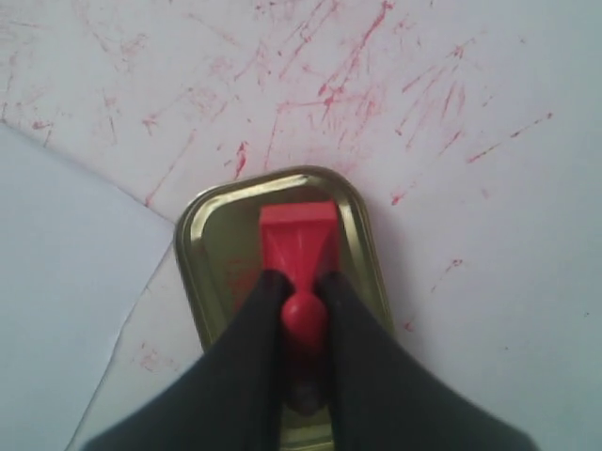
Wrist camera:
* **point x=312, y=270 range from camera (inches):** 4.5
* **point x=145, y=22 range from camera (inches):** 7.7
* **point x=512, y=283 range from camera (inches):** 8.1
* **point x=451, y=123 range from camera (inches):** 7.7
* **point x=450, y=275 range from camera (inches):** 8.1
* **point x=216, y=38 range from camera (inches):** 7.7
